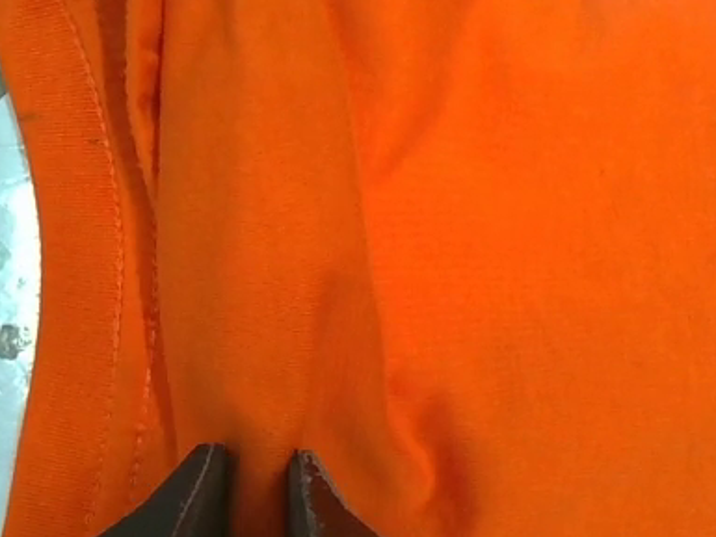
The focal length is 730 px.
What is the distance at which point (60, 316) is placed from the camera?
161 mm

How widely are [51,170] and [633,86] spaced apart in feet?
0.476

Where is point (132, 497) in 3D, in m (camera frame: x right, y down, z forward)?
(-0.051, 0.052, 0.157)

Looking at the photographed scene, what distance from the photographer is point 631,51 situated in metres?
0.196

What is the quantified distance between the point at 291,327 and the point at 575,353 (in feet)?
0.246

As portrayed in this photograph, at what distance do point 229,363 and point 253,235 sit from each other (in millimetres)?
26

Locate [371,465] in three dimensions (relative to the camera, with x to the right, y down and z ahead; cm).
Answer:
(0.3, 4.2, 15.3)

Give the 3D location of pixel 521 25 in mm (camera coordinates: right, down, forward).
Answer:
(40, -60, 191)

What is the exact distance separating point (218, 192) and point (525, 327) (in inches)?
3.12

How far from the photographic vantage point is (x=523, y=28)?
0.191m

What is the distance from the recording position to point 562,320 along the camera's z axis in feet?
0.586

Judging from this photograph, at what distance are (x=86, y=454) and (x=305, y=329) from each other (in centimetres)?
6.0

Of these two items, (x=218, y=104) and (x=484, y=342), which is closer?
(x=218, y=104)

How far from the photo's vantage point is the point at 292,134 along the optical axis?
5.98 inches

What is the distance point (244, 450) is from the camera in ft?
0.450

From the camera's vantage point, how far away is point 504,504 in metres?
0.165

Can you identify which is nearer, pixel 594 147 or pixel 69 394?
pixel 69 394

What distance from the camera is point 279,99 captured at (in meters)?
0.152

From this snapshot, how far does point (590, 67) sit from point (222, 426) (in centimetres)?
12.9

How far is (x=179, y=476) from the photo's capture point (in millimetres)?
119

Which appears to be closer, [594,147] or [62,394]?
[62,394]
